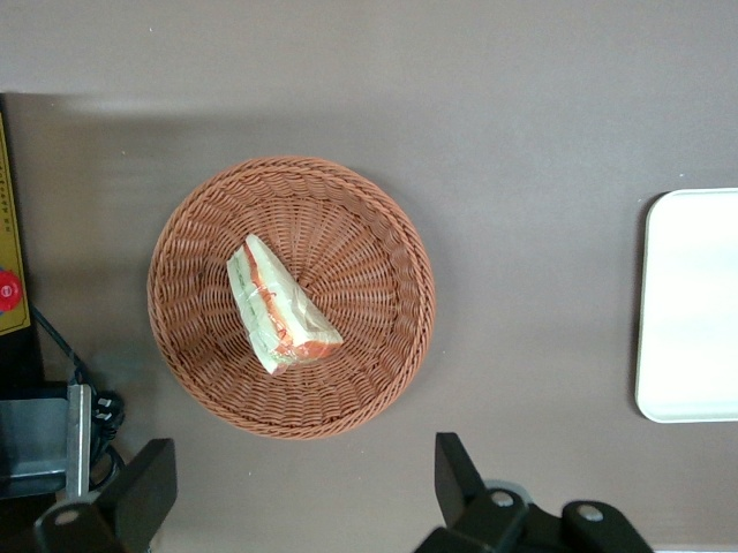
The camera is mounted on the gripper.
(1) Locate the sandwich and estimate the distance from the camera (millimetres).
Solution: x=278, y=307, 403 mm
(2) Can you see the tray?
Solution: Yes
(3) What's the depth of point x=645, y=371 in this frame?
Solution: Somewhere near 511 mm.
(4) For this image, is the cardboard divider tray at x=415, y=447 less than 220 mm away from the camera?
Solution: I'd need a view that shows the cardboard divider tray, and this one doesn't.
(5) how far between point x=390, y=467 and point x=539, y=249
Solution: Just about 309 mm.
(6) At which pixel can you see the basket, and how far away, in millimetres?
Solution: x=195, y=345, 488 mm
